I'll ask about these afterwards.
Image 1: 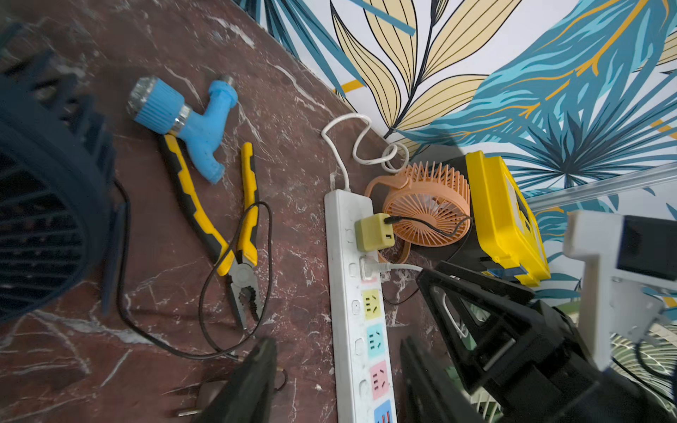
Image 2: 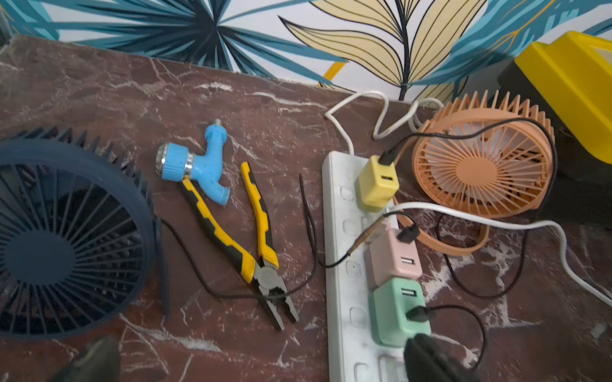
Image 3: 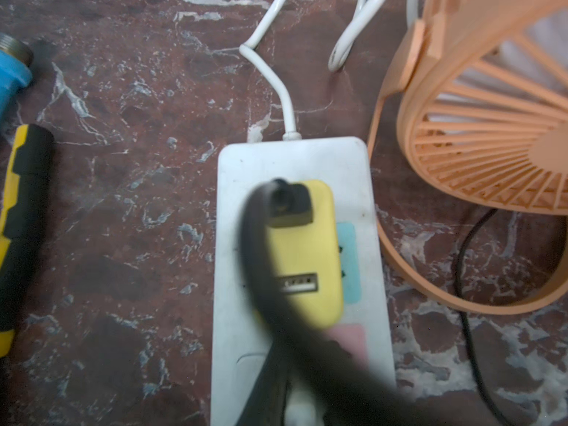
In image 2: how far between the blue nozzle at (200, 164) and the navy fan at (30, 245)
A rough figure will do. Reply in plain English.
approx 172 millimetres
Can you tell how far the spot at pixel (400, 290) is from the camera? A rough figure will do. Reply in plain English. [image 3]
About 142 millimetres from the camera.
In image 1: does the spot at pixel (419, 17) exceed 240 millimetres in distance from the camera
Yes
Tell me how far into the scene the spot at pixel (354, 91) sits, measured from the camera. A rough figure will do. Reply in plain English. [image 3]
178 millimetres or so.
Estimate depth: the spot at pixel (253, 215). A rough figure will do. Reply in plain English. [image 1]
242 millimetres or so.
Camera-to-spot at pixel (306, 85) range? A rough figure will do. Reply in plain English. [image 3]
Depth: 182 millimetres.
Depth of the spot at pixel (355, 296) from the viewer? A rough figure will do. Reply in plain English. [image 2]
The spot at pixel (355, 296) sits about 292 millimetres away.
